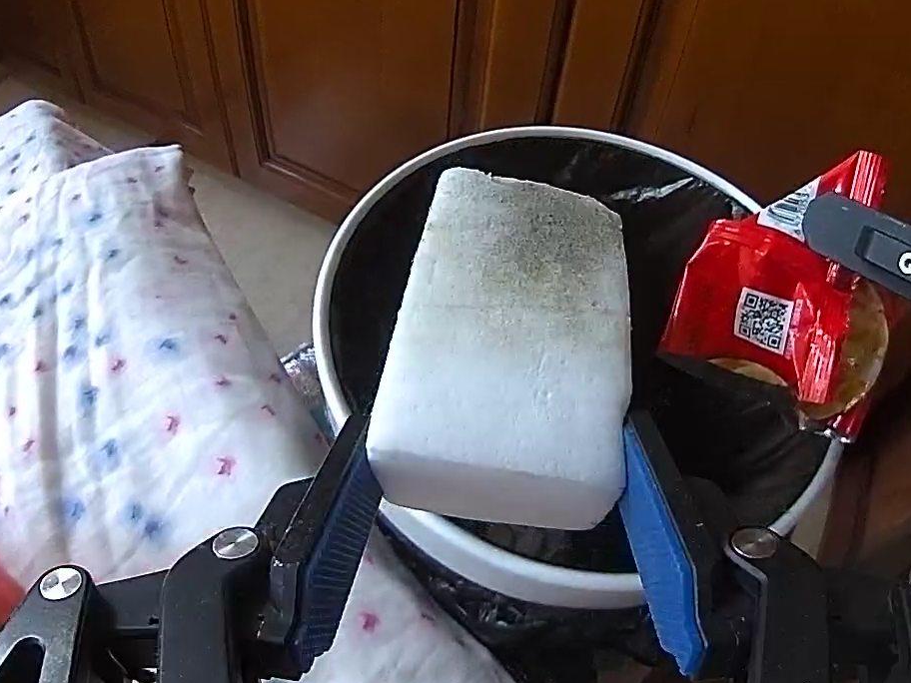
In reality, the white foam block is 5 cm wide.
Comparing the white foam block and the red snack wrapper near (758, 307), the more distant object is the red snack wrapper.
The Euclidean distance from the red snack wrapper near (758, 307) to the white foam block near (508, 370) measures 9 cm.
